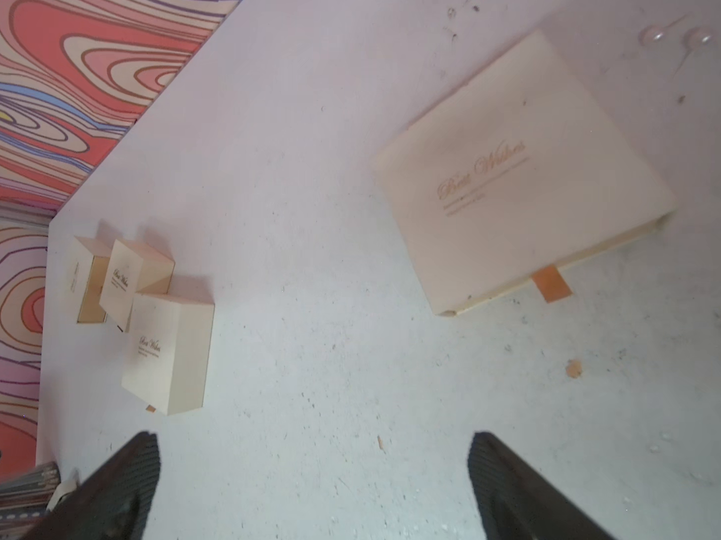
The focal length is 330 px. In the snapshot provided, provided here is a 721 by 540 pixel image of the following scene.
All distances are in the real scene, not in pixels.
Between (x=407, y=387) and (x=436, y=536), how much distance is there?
0.235ft

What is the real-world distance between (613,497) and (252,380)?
0.23m

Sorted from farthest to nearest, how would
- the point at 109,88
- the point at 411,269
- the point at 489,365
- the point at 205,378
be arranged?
the point at 109,88
the point at 205,378
the point at 411,269
the point at 489,365

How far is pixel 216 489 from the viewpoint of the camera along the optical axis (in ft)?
0.91

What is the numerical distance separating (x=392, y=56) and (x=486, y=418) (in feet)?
0.74

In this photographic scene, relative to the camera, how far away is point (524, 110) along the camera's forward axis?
0.528ft

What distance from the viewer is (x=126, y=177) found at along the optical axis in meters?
0.44

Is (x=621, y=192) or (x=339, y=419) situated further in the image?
(x=339, y=419)

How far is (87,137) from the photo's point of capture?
0.48 metres

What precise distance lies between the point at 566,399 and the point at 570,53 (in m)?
0.16

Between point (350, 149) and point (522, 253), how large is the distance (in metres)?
0.15

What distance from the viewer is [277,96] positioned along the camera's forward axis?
29.9 cm

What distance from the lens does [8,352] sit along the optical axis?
54.0 cm

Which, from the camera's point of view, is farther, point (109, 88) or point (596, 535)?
point (109, 88)

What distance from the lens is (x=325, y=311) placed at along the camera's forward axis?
0.799 ft

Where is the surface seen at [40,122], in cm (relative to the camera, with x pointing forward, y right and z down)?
(43.7, -48.5, -20.9)

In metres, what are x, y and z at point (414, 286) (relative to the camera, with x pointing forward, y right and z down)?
(0.214, 0.031, 0.009)

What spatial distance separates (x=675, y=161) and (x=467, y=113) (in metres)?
0.09

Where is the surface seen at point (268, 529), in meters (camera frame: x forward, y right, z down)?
(0.246, -0.070, 0.181)

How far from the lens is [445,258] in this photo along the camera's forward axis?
0.17 metres

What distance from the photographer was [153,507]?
1.045 feet

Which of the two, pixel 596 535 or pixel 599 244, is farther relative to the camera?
pixel 599 244

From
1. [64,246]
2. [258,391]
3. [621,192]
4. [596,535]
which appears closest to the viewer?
[596,535]
